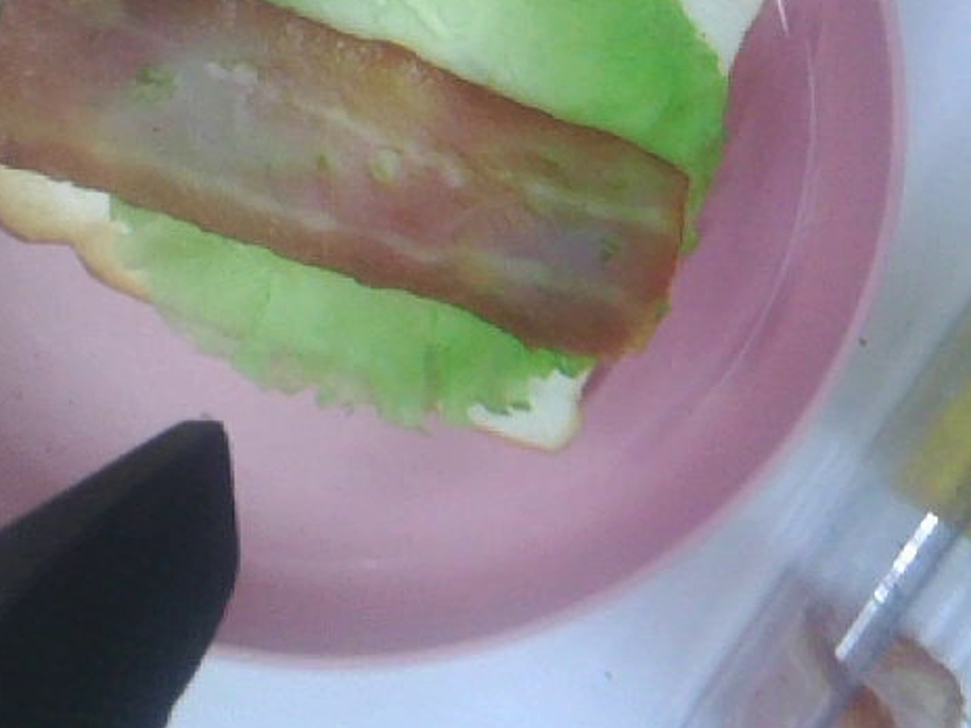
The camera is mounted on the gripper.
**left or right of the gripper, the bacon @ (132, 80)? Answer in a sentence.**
Compared with the jaws, the bacon is off to the left.

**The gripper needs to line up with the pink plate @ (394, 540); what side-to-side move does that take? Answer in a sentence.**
For the fingers to line up with the pink plate, the hand should shift 0.052 m left.

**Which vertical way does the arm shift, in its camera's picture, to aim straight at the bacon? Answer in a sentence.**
To aim directly at the bacon, the end effector must shift, in its own camera frame, up.

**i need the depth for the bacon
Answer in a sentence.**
Judging by eye, the bacon is 0.179 m from the camera.

